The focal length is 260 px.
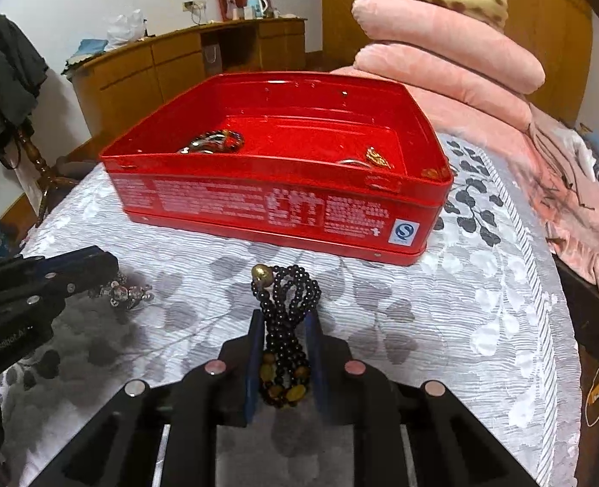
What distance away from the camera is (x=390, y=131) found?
30.7 cm

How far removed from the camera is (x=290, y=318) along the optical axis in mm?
118

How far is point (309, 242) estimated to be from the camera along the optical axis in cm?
17.2

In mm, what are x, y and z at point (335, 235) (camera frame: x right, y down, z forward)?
(22, -5, 161)

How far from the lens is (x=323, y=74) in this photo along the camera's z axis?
0.28 m

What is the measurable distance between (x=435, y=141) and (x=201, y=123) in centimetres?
26.6

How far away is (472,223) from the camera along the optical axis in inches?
7.79

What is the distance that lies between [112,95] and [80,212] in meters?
1.35

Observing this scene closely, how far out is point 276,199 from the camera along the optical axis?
150 millimetres

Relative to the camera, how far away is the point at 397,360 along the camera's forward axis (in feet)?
0.42

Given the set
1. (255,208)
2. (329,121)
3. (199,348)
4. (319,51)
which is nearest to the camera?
(199,348)

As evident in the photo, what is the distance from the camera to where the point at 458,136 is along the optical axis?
539 mm

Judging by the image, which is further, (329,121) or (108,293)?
(329,121)

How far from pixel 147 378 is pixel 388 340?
13.8 centimetres

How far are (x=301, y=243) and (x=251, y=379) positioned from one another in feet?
0.37

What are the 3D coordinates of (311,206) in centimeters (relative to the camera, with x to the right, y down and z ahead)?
(0.7, -2.1, 14.8)

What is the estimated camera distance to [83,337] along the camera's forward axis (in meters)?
0.13

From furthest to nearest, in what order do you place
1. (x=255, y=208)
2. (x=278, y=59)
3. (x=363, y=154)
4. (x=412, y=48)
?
(x=278, y=59) → (x=412, y=48) → (x=363, y=154) → (x=255, y=208)

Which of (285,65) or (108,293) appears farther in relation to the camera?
(285,65)

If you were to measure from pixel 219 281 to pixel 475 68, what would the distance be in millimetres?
904

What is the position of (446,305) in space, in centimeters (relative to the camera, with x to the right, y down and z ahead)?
(9.5, 3.9, 14.8)

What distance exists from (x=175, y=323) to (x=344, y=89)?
12.21 inches

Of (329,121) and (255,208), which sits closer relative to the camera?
(255,208)
